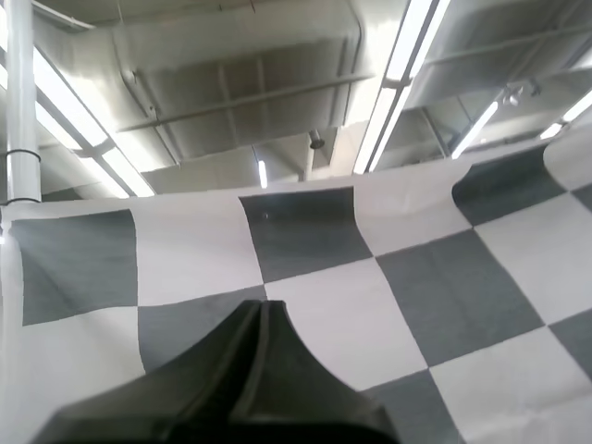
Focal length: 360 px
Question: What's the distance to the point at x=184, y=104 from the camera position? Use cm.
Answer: 220.6

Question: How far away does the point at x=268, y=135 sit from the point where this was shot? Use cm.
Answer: 273.1

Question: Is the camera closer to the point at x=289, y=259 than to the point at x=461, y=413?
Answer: no

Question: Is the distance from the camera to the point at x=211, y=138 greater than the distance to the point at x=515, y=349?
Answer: yes

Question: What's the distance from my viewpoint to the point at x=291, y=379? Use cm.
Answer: 6.5

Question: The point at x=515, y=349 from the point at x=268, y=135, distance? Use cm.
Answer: 250.6

